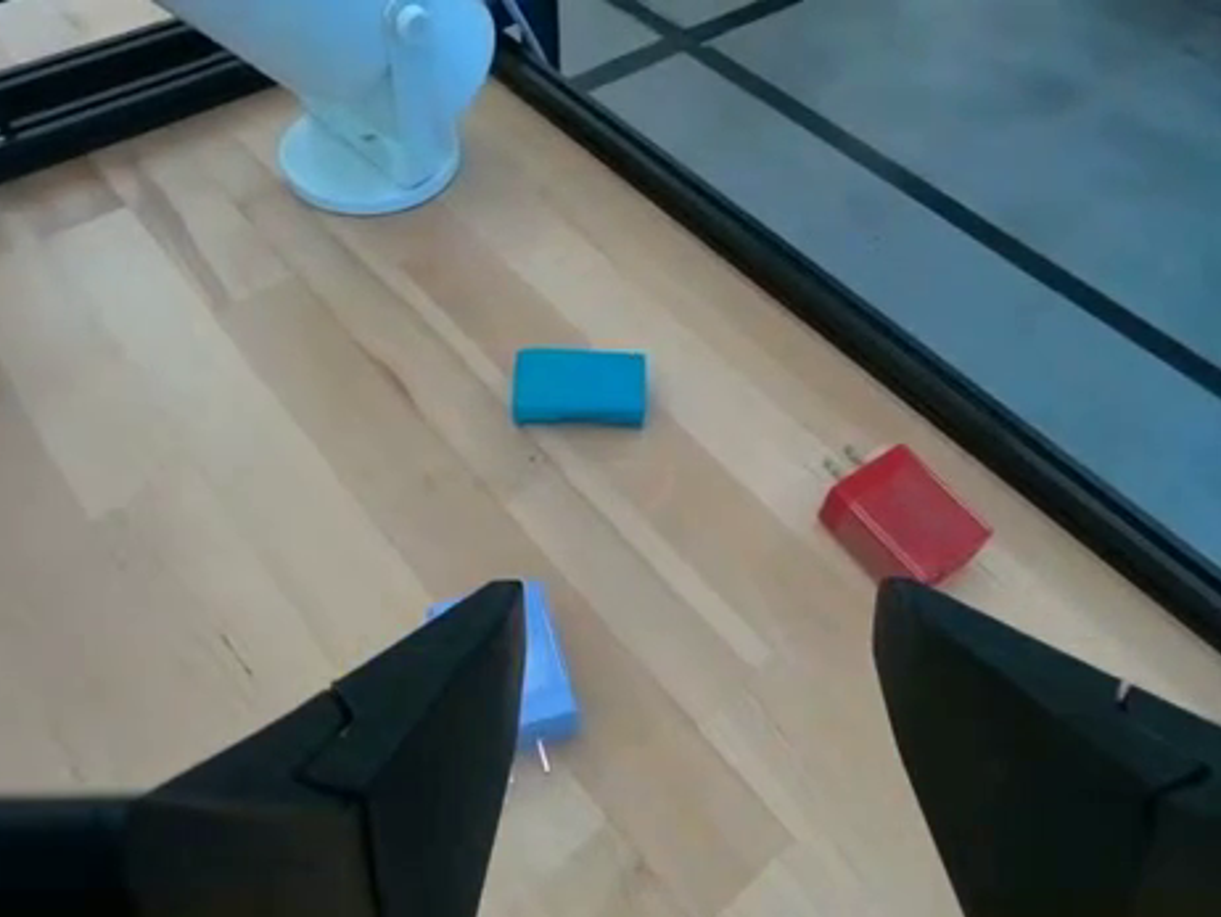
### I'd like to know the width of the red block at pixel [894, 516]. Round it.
~6 centimetres.

